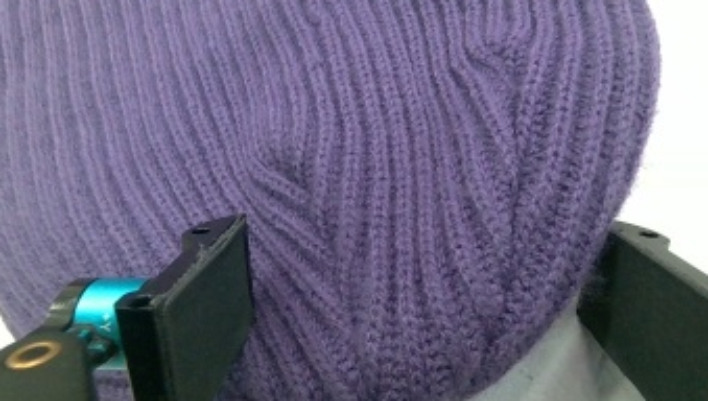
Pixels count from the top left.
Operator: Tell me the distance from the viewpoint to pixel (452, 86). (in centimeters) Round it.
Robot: about 10 cm
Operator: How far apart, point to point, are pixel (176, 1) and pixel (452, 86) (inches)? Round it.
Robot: about 4 in
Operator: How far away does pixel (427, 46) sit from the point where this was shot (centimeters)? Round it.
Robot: about 11 cm
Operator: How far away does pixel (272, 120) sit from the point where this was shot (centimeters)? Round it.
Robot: about 11 cm
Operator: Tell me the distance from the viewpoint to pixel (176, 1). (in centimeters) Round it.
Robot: about 15 cm
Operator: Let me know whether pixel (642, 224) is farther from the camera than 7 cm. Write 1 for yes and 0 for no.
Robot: 1
